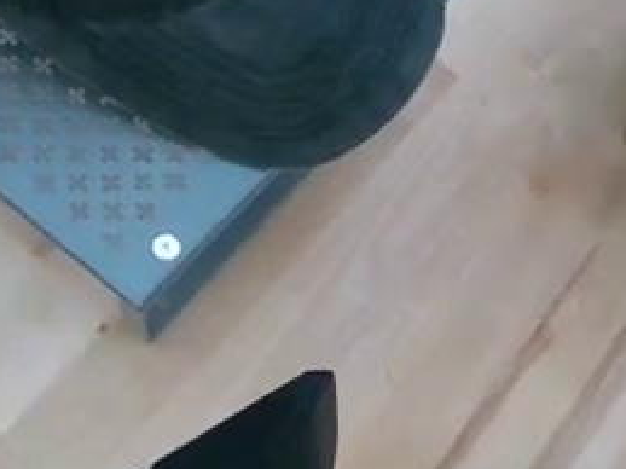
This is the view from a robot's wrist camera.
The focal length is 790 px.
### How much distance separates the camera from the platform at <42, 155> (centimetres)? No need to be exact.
about 31cm

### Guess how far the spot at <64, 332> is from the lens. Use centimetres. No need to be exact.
about 42cm

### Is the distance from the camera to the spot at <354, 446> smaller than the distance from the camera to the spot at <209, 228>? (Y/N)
N

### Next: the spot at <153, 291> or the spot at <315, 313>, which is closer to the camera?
the spot at <153, 291>

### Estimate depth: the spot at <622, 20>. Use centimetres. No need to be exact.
about 53cm

